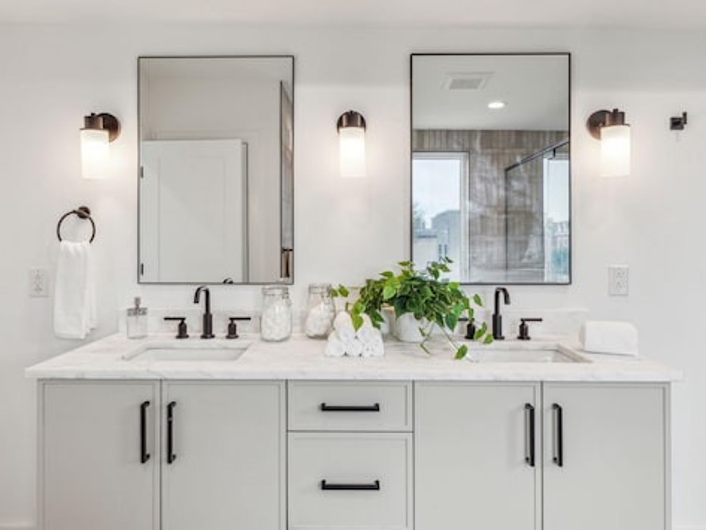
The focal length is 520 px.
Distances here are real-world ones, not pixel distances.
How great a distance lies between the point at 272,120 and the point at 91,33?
33.2 inches

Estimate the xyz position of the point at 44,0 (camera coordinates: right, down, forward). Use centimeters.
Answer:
(-117, -100, 200)

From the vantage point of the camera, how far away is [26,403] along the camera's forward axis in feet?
7.22

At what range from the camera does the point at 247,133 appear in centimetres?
219

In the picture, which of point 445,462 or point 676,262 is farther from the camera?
point 676,262

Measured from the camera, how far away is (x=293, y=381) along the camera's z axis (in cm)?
159

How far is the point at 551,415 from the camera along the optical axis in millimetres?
1571

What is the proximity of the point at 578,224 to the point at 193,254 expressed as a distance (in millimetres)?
1619

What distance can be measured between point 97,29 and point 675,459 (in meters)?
3.02

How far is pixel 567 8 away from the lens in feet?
6.63

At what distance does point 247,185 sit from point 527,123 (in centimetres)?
119

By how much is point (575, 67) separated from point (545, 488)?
1.66m

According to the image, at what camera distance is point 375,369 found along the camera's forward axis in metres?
1.58

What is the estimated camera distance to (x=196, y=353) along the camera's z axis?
2041mm

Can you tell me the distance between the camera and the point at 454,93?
218cm

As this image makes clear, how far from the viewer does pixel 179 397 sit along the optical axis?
160 cm

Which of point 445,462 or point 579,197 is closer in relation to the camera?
point 445,462

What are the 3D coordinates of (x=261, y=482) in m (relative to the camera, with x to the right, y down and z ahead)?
(-0.28, 0.67, 1.58)

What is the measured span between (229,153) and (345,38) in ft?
2.25

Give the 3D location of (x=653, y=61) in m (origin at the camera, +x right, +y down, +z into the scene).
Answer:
(1.25, -0.84, 2.20)

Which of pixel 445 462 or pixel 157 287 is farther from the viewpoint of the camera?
pixel 157 287
